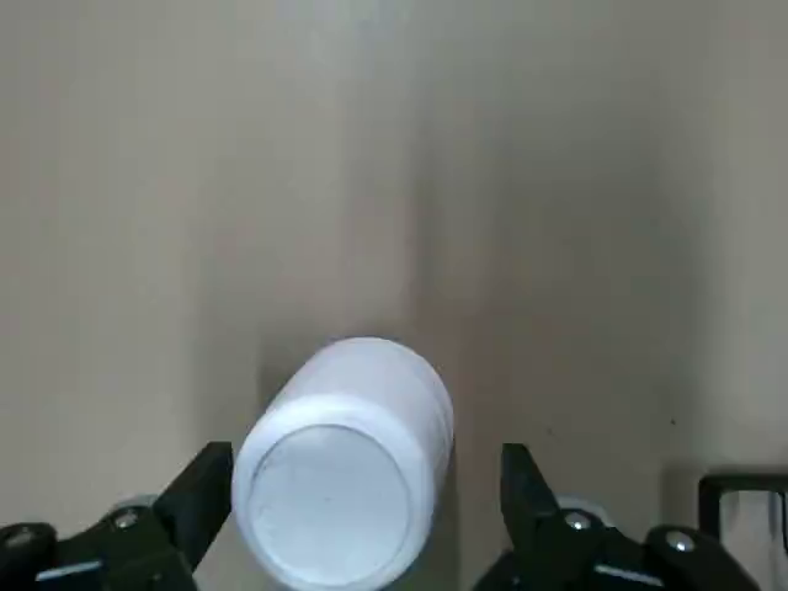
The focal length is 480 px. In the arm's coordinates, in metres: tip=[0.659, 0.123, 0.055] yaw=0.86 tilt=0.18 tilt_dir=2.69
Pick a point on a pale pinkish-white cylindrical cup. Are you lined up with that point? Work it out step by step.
Pale pinkish-white cylindrical cup: pixel (344, 469)
Spot straight below the gripper: (370, 457)
Error right in the image ≈ -0.003 m
Error up in the image ≈ 0.005 m (as if seen from straight overhead; perspective puts the point's pixel below the landing spot)
Image right, in the arm's axes = (cos(yaw), sin(yaw)) = (cos(0.86), sin(0.86)) = (0.652, 0.758)
Image up, in the arm's axes = (-sin(yaw), cos(yaw)) = (-0.758, 0.652)
Move = error right · image right + error up · image up = -0.003 · (0.652, 0.758) + 0.005 · (-0.758, 0.652) = (-0.006, 0.001) m
Target = tip + move = (0.659, 0.123) + (-0.006, 0.001) = (0.653, 0.124) m
Distance to move = √((-0.006)² + 0.001²) = 0.006 m
Lined up (within 0.02 m)? 0.006 < 0.02, so yes
